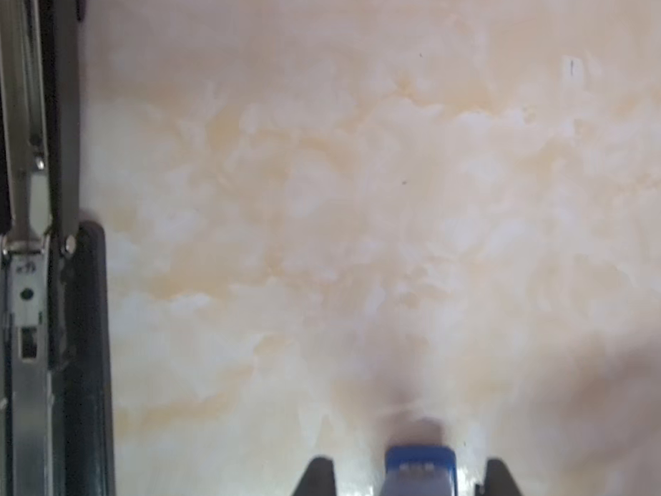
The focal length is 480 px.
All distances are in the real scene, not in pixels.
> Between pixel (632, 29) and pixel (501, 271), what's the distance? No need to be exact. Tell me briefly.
Just about 13cm.
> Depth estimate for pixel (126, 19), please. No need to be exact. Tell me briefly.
Approximately 20cm.
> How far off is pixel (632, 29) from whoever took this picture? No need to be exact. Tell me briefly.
Close to 22cm.
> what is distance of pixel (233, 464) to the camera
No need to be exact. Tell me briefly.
Somewhere near 23cm.
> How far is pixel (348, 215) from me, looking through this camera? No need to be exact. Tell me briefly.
Roughly 22cm from the viewpoint.
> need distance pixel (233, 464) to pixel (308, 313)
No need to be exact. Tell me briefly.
roughly 7cm
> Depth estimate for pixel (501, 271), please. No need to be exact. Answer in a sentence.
It's 23cm away.
